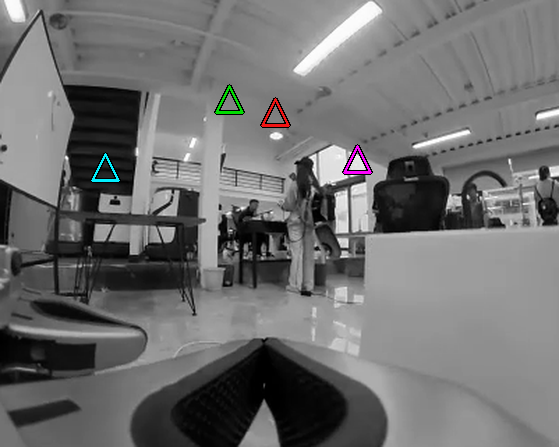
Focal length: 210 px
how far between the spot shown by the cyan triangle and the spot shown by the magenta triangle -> 21.1 feet
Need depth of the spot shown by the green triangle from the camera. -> 9.8 feet
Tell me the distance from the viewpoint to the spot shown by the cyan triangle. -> 10.3 feet
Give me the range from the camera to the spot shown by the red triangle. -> 11.3 feet
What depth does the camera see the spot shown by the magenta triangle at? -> 20.3 feet
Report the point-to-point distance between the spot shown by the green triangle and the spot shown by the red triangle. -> 2.7 feet
